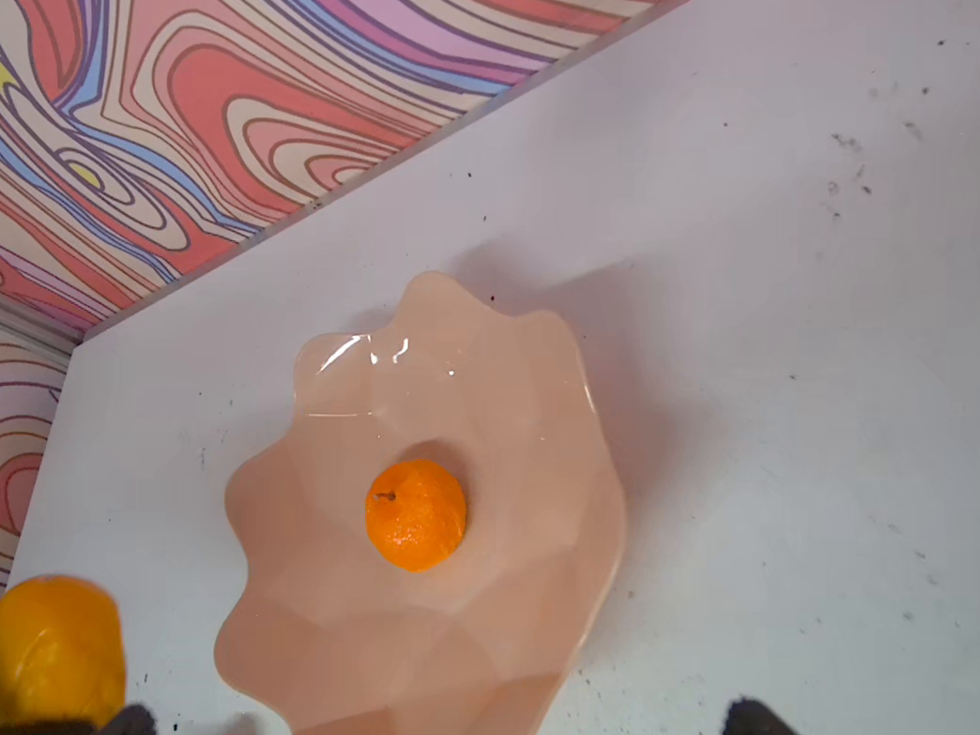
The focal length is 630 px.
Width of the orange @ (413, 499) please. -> 2.3 in
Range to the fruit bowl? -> 13.4 in
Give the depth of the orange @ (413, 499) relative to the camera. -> 13.6 in
